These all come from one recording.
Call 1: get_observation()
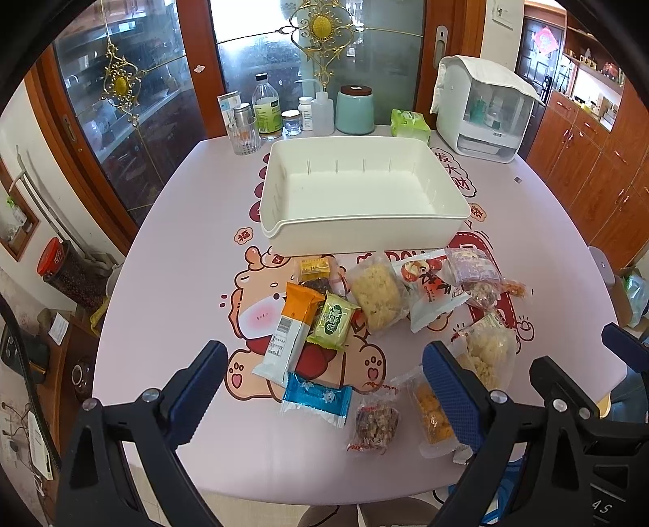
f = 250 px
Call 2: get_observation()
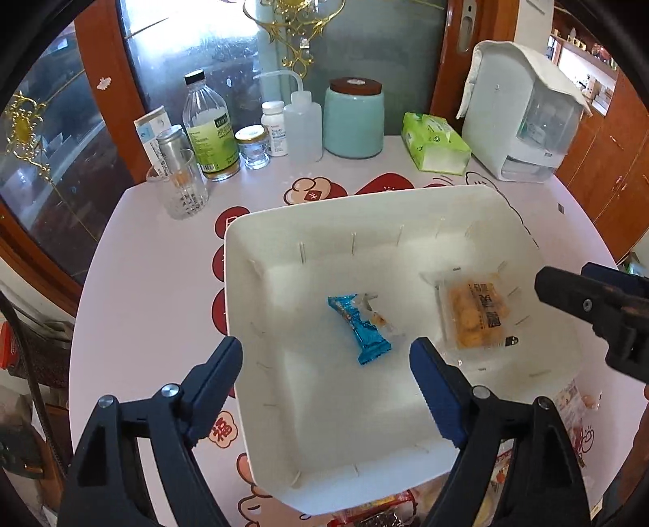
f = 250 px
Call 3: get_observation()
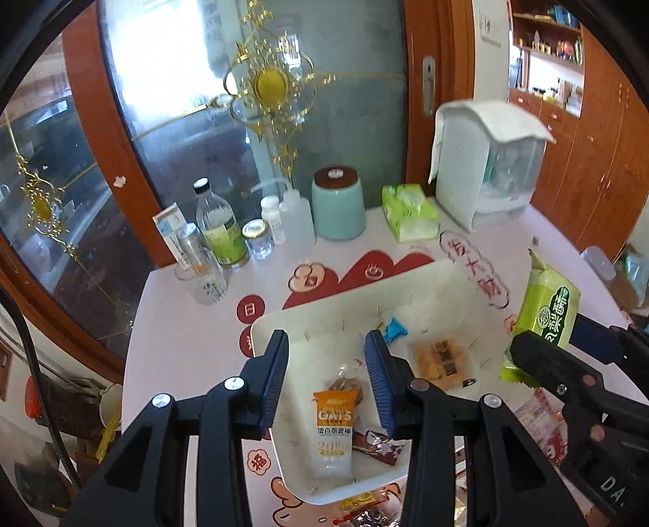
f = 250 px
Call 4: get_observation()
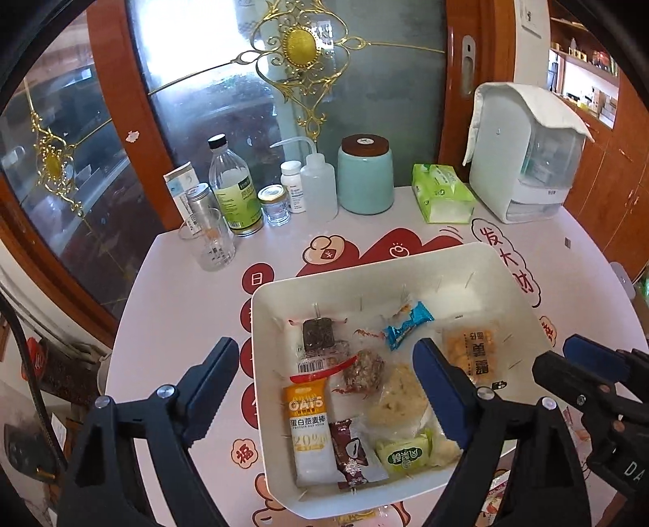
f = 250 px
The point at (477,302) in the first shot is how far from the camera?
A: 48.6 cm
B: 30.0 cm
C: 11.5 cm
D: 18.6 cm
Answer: B
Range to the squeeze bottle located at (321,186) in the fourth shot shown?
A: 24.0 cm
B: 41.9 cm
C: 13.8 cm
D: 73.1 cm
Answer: B
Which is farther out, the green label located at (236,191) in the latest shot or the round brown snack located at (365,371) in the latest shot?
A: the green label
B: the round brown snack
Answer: A
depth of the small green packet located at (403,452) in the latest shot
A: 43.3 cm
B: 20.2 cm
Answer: B
